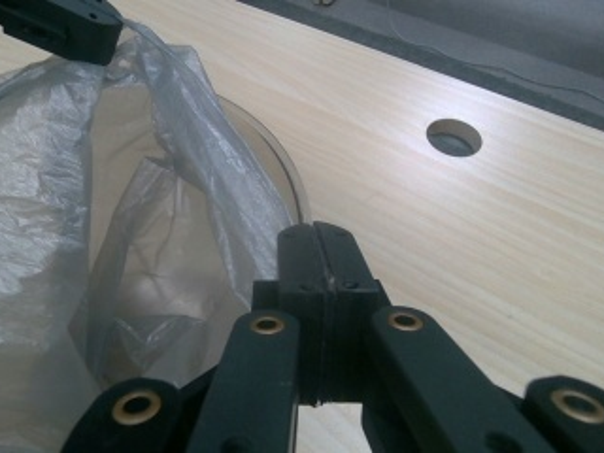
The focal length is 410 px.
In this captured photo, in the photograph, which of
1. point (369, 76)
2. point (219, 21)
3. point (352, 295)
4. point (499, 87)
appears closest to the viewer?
point (352, 295)

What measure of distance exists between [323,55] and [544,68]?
1444 mm

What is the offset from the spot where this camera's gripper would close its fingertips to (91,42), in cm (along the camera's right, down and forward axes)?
(-8.5, -8.0, 4.5)

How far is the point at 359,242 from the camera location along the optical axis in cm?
31.9

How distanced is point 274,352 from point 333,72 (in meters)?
0.42

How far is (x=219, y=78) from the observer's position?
1.394ft

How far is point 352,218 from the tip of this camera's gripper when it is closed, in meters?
0.22

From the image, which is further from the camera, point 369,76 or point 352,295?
point 369,76

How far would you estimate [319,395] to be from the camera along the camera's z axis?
82 millimetres

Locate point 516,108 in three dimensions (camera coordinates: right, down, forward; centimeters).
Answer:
(20.9, -11.6, 41.6)

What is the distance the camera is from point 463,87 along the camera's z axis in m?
0.43

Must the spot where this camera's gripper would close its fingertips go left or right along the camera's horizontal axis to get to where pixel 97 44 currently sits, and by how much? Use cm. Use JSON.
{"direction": "left", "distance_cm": 8.3}

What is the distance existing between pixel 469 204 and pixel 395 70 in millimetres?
180

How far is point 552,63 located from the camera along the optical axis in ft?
5.15

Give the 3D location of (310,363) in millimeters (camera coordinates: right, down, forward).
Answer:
(2, 26, 79)

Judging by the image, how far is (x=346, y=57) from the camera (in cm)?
45.1

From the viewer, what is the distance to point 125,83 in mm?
164

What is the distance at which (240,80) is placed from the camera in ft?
1.39

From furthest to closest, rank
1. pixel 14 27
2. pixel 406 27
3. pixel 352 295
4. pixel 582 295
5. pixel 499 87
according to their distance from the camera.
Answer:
pixel 406 27 > pixel 499 87 > pixel 582 295 > pixel 14 27 > pixel 352 295

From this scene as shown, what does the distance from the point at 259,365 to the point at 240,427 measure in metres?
0.01

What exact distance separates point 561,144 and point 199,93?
36.1 cm

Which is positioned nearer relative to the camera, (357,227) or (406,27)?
(357,227)

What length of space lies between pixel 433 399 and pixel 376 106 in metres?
0.39

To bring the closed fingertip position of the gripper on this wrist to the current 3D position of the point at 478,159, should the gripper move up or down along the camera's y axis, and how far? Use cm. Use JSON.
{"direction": "up", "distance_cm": 6.6}

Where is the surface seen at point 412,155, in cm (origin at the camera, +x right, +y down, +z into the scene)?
(9.8, -6.3, 37.4)

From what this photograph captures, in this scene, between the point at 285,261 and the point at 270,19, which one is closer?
the point at 285,261

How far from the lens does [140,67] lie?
0.534ft
